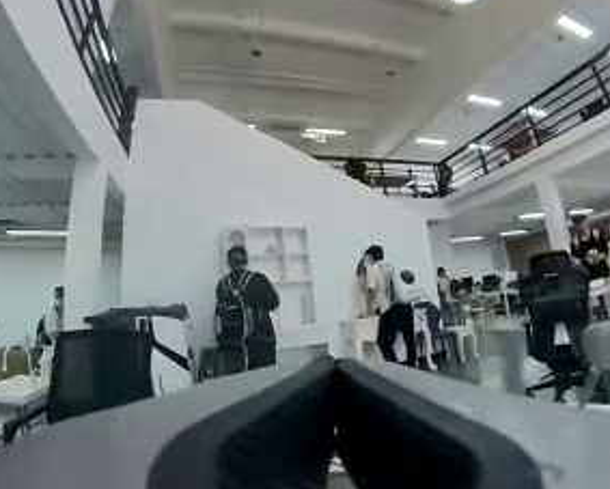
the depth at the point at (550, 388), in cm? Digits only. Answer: 242.3
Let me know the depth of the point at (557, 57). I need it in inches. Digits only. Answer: 229.9
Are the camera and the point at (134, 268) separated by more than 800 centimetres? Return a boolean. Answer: False
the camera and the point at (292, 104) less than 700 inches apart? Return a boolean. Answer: True
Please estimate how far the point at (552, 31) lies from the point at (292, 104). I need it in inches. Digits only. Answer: 282.5
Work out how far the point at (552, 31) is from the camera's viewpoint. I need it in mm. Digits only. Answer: 5033
